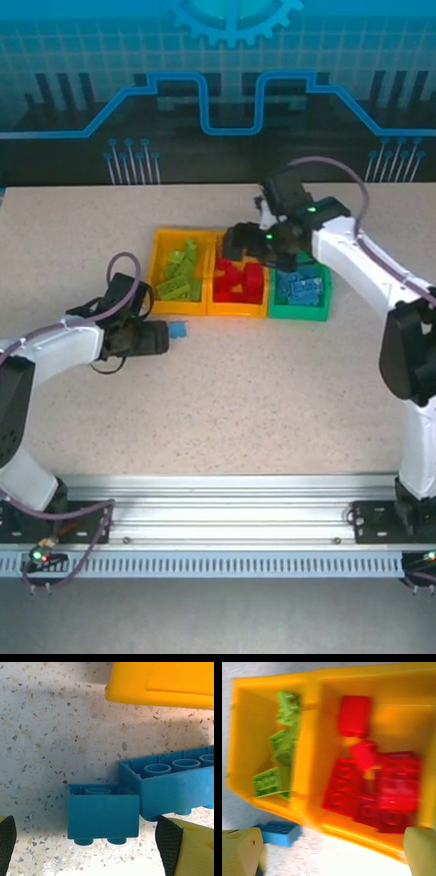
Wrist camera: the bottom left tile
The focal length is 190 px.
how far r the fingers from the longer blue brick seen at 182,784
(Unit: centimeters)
Around 4.9 cm.
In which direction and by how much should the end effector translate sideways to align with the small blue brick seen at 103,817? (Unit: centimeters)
0.8 cm to the right.
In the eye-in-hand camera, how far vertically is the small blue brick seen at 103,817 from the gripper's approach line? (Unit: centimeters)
1.1 cm up.
